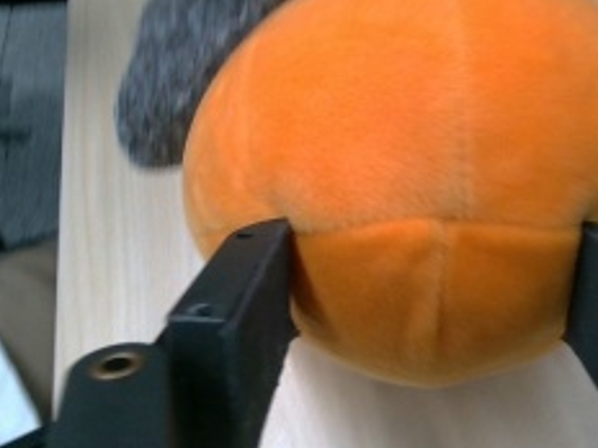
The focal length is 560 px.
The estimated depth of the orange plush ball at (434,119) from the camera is 9.3 cm.
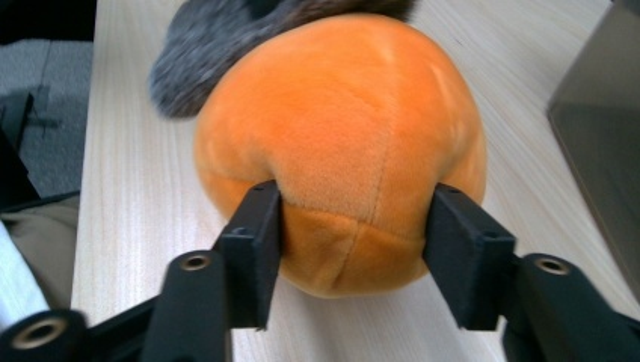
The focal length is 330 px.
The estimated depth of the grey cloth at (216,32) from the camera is 14.6 cm.
